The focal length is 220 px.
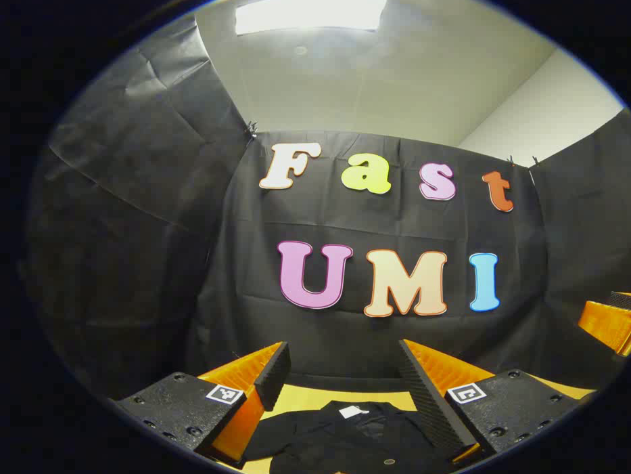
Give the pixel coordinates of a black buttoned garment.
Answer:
(352,439)

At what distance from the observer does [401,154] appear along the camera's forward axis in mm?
925

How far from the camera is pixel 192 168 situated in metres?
0.719

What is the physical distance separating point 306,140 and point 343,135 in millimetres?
206

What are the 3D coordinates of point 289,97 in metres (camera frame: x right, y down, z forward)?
(-0.347, -1.718, 1.879)

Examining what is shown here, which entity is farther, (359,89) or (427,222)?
(359,89)

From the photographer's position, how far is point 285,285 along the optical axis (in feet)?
2.720

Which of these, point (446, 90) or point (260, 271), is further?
point (446, 90)

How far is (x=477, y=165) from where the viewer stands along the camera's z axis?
81.2 cm

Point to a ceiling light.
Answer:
[311,12]

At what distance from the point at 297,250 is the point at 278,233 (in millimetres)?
124

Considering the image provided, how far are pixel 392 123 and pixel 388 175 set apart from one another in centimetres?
167.9

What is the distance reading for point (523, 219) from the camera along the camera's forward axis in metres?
0.636

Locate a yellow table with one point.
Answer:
(301, 399)

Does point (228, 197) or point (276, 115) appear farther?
point (276, 115)

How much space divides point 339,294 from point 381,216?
0.392 meters

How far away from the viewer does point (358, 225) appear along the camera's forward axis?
846 mm

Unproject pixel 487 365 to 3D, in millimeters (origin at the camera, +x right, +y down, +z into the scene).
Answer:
(714, 644, 528)

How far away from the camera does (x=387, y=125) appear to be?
206.1cm

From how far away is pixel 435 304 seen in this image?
69.0cm
